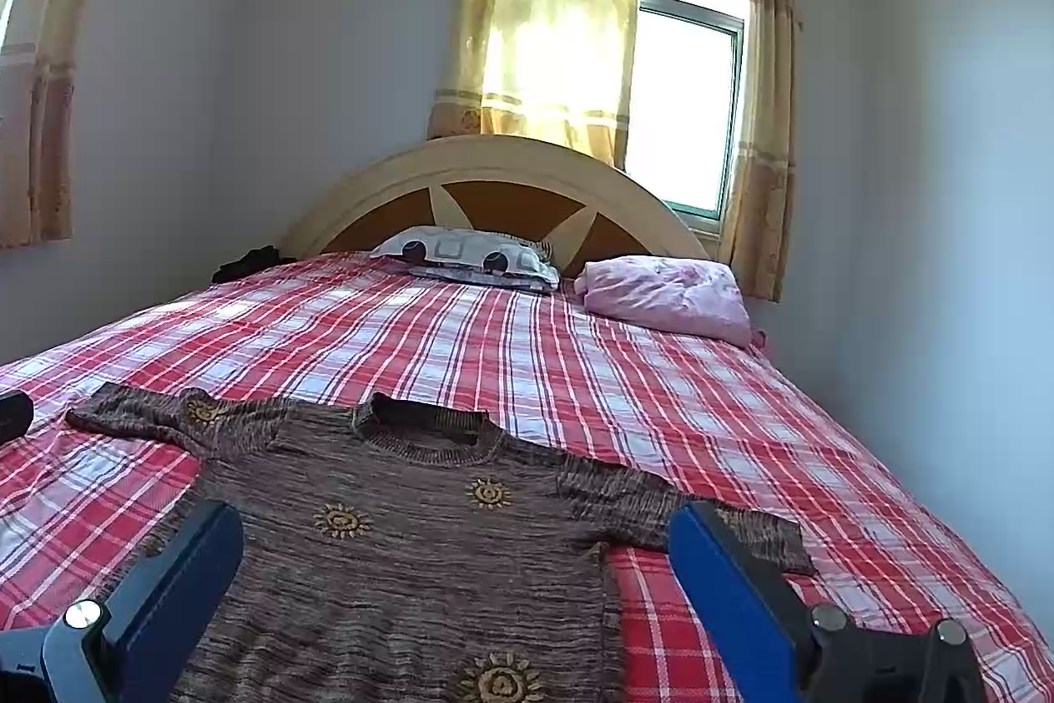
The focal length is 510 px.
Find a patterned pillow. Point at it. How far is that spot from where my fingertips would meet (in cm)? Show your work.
Where the fingertips would meet: at (458, 497), depth ≈ 12.9 cm
Patterned pillow: at (487, 259), depth ≈ 169.6 cm
Forward = object depth − fingertip depth = 169.6 − 12.9 = 156.7 cm
Right of the fingertips ≈ 11.2 cm
Down from the fingertips ≈ -36.3 cm
Straight-line distance = √(forward² + right² + down²) = √(156.7² + 11.2² + (-36.3)²) = 161.2 cm
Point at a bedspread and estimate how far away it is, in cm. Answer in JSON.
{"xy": [334, 330], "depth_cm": 104.1}
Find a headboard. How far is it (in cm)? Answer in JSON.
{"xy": [524, 187], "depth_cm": 191.8}
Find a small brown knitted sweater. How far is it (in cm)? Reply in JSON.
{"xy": [404, 670], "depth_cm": 29.4}
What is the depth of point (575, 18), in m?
1.709
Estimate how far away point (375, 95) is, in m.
1.962
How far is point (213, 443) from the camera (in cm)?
53.4
